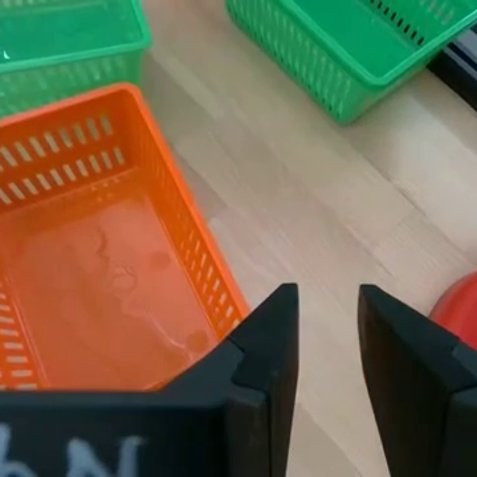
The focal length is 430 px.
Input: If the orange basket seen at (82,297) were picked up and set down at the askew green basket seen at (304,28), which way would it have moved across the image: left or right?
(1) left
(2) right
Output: 2
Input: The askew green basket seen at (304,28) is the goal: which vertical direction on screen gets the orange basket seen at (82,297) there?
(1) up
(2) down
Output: 1
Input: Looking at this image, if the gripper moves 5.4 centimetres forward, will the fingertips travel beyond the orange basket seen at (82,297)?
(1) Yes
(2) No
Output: 2
